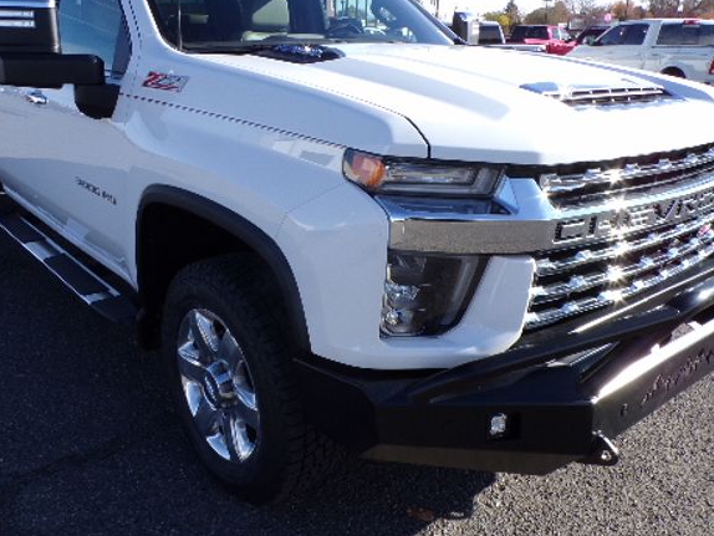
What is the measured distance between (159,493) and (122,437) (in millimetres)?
456

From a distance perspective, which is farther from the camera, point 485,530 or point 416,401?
point 485,530

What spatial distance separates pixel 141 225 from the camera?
9.42 feet

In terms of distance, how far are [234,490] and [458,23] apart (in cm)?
283

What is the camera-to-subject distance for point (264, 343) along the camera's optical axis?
2.32 meters

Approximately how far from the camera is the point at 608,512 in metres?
2.80

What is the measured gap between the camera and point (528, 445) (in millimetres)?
2111

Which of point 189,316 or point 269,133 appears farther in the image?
point 189,316

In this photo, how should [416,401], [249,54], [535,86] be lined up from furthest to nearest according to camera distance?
[249,54]
[535,86]
[416,401]

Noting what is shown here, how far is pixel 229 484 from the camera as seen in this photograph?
2.71m

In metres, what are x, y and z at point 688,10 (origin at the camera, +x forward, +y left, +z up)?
(73.20, -30.88, 24.06)

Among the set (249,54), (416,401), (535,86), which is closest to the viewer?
(416,401)

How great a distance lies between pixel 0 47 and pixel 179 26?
69cm

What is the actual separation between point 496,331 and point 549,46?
84.2 feet

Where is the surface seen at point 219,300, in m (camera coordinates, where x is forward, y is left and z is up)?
(2.45, 0.45, -0.10)

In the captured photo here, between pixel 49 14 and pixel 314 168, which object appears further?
pixel 49 14

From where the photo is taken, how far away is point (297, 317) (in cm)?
217

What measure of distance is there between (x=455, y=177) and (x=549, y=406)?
0.64m

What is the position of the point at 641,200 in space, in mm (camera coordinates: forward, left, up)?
(2287, -828, 197)

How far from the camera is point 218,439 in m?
2.82

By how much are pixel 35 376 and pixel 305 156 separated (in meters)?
2.22

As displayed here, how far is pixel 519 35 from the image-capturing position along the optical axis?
102 feet

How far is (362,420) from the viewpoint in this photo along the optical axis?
2.09 meters
